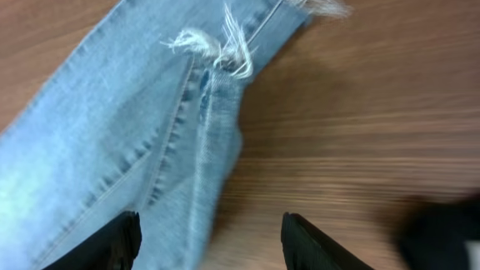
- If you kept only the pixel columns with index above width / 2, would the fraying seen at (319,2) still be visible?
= yes
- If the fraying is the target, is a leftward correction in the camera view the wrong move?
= yes
